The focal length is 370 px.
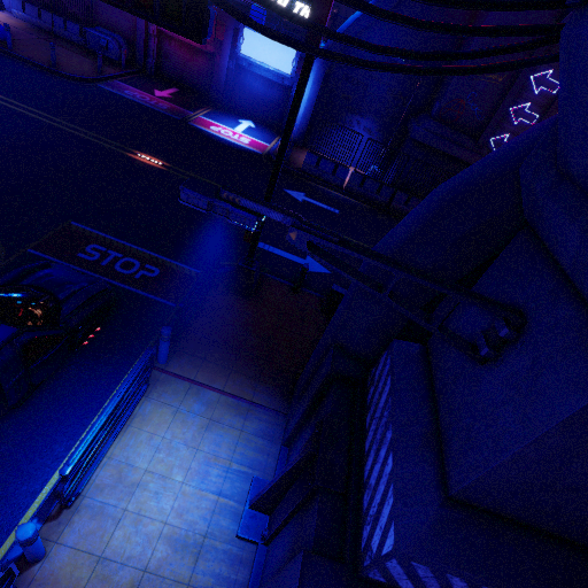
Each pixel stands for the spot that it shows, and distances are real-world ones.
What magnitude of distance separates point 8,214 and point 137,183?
4623mm

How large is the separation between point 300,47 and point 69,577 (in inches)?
329

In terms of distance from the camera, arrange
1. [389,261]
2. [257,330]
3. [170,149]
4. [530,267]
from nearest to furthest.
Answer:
[389,261] → [530,267] → [257,330] → [170,149]

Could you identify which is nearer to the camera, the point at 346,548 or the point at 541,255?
the point at 541,255

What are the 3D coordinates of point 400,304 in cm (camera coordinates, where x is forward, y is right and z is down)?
(339, 99, 11)

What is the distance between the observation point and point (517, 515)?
10.7 feet

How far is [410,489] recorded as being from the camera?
3607mm

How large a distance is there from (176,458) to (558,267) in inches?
266

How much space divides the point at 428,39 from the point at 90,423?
2293 cm

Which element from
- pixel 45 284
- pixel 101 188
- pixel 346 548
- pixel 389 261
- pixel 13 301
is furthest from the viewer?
pixel 101 188

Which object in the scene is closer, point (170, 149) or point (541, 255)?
point (541, 255)

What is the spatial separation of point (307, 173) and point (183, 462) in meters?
17.0

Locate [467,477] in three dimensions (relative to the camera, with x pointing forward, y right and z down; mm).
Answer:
(3145, 1544, 1629)

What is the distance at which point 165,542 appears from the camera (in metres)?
5.80

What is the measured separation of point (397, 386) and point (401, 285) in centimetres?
153

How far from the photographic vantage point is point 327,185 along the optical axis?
20.3 m

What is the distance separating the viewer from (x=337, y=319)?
700 centimetres

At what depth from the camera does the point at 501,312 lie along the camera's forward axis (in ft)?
10.6

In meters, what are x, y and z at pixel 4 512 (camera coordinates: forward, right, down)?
(5.62, -4.55, 3.45)

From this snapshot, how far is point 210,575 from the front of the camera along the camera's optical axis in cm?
565

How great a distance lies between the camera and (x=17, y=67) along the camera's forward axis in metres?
18.9

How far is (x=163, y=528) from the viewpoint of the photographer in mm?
5942

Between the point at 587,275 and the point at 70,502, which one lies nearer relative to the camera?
the point at 587,275
